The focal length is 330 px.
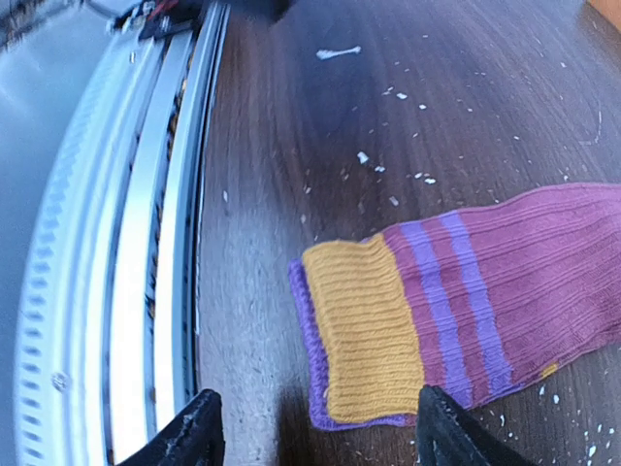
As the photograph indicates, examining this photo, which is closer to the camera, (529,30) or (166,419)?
(166,419)

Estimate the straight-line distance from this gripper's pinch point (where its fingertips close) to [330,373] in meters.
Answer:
0.026

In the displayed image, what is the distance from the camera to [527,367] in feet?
0.365

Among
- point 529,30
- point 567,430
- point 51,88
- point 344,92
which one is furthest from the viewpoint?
point 51,88

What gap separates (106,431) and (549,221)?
248 mm

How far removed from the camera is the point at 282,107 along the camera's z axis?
7.84 inches

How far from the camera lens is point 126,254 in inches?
6.53

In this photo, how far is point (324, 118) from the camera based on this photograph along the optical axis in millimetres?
190

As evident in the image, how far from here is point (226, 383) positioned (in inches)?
5.25

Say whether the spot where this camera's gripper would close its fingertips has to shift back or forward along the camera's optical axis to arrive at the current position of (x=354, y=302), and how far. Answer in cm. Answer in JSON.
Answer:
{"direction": "forward", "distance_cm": 3.7}

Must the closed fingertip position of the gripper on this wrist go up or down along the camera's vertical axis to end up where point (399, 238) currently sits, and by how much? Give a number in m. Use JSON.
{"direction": "up", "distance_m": 0.051}

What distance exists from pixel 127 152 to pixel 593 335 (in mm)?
294

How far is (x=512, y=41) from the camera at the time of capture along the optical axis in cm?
21.5

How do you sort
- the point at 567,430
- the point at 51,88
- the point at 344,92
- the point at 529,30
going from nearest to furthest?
the point at 567,430
the point at 344,92
the point at 529,30
the point at 51,88

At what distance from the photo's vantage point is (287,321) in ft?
0.469

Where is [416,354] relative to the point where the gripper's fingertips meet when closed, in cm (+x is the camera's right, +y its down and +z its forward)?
(3.9, -0.6, 2.8)

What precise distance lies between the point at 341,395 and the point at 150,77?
272 mm

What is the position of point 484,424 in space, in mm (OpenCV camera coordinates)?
(73, 84, 113)

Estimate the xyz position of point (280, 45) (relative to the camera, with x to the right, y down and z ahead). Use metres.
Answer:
(-0.027, -0.146, 0.231)

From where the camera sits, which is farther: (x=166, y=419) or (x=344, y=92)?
(x=344, y=92)

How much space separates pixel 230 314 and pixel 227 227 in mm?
45

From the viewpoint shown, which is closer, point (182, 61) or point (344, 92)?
point (344, 92)

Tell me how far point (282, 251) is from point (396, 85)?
0.431ft

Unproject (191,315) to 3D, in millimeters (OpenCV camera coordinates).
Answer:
(-62, 42, 154)

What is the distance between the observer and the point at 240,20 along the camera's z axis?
25.9cm

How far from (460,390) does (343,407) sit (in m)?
0.047

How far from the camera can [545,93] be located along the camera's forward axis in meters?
0.186
